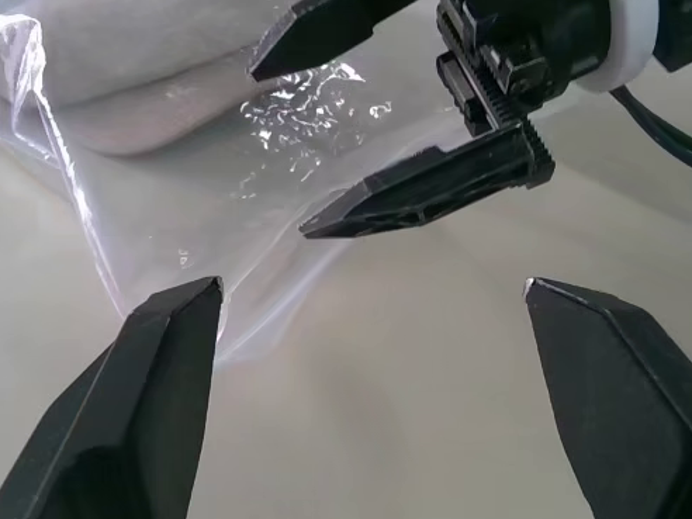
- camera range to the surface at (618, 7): 160 mm
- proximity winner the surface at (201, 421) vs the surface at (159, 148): The surface at (201, 421)
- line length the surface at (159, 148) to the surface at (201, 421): 191 mm
